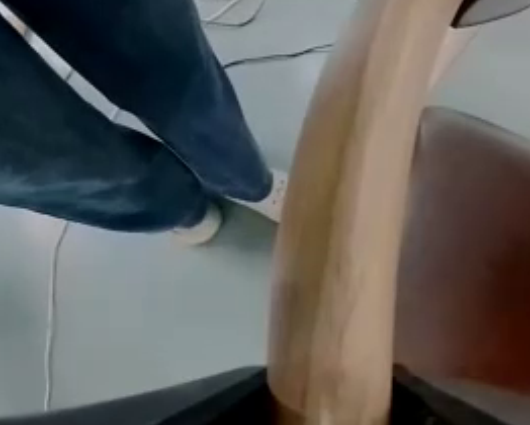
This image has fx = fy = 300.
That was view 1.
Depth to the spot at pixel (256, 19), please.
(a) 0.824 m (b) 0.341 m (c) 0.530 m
(a)

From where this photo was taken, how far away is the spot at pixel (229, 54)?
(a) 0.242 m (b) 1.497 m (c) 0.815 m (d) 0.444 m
(c)

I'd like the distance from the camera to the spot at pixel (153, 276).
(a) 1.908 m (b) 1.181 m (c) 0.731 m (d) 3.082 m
(c)

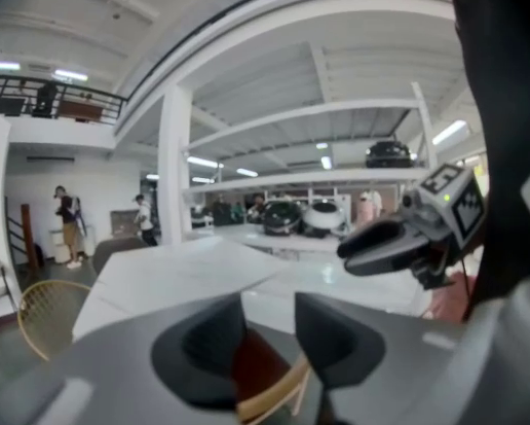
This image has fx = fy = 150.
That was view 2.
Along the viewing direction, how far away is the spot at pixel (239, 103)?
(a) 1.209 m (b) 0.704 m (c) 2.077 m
(c)

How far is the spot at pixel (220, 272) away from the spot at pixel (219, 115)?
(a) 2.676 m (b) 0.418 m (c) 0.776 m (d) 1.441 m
(a)

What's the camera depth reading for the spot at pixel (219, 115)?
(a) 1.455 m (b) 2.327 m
(b)

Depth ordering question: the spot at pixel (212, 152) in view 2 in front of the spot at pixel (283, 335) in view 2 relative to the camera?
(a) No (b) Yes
(a)

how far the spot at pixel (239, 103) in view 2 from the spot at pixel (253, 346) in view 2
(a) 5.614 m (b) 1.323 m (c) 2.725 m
(c)

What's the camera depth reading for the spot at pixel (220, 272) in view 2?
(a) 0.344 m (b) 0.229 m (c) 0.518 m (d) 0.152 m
(c)

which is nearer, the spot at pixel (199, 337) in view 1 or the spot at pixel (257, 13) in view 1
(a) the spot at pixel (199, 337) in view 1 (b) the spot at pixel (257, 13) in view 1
(a)

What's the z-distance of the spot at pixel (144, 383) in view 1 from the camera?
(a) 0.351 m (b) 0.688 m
(b)

